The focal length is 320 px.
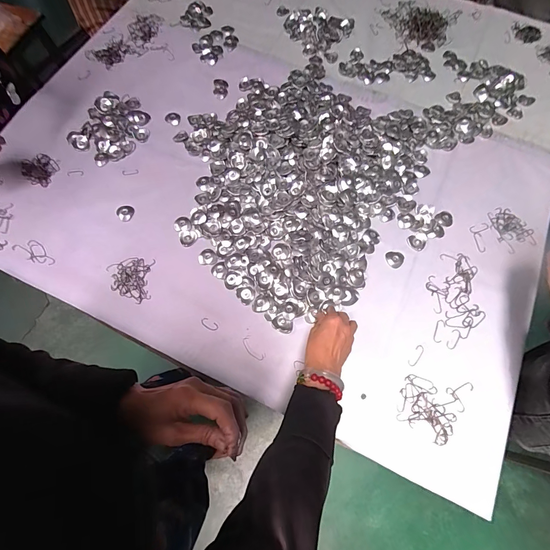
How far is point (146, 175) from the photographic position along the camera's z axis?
2.301 feet

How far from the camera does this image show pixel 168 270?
62.6cm

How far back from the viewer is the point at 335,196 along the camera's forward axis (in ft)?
2.15

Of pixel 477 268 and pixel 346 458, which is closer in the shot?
pixel 477 268

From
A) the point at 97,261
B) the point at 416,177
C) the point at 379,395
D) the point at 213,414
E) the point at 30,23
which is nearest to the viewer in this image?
the point at 213,414

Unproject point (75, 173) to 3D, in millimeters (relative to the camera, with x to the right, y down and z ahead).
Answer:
(-432, -220, 688)

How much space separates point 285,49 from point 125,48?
1.347 feet

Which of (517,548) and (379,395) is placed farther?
(517,548)

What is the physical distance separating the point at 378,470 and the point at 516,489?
0.53 metres

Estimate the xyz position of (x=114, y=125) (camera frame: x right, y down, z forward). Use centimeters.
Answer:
(-36.0, -33.5, 71.4)

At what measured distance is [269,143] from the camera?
2.293 feet

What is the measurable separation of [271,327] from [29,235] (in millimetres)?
519

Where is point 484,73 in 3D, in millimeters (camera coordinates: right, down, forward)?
(545, -523, 824)

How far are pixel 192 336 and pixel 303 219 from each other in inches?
12.39

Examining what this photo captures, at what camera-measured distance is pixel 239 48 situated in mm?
850

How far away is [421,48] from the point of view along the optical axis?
33.96 inches

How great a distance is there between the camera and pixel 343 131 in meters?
0.74

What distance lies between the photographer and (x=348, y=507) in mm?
1137

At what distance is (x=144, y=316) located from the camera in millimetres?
595

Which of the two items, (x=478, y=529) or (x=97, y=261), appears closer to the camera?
(x=97, y=261)

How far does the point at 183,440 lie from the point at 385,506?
3.841 feet

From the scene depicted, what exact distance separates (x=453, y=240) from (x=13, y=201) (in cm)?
92.3

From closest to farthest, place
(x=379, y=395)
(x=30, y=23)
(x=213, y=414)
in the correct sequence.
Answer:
(x=213, y=414) < (x=379, y=395) < (x=30, y=23)
